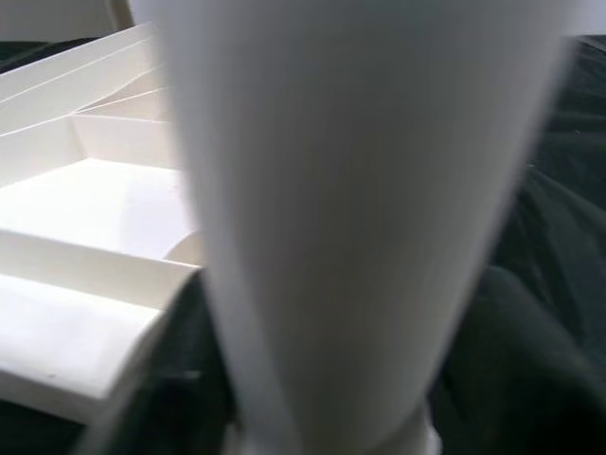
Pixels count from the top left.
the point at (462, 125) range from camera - 0.061 meters
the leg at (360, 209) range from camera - 0.056 meters
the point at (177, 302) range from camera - 0.070 meters
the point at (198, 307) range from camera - 0.066 meters
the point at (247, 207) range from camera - 0.060 meters
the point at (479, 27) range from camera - 0.058 meters
